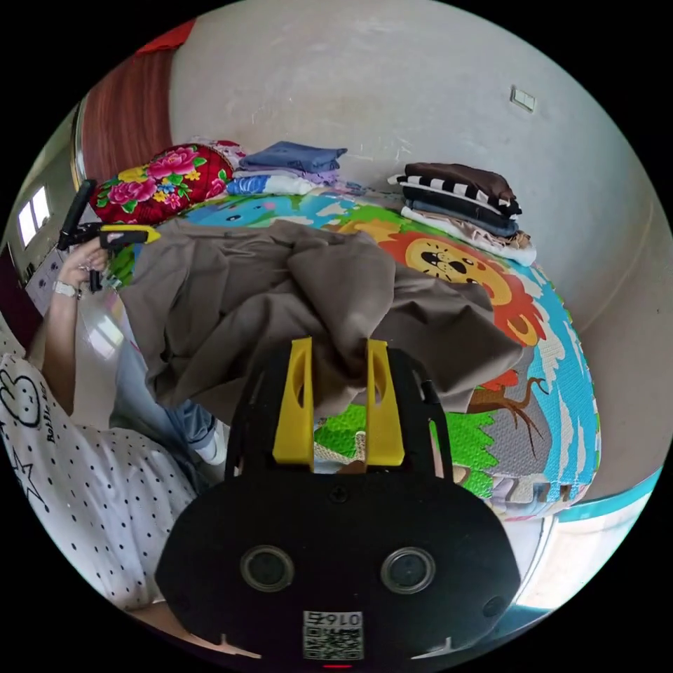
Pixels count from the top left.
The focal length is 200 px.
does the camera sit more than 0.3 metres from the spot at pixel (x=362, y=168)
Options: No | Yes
Yes
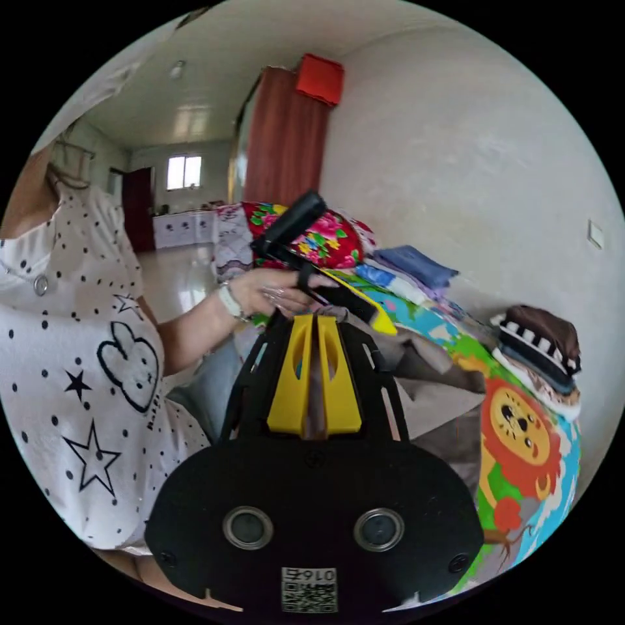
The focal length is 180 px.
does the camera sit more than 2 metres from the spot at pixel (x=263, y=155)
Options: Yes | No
No
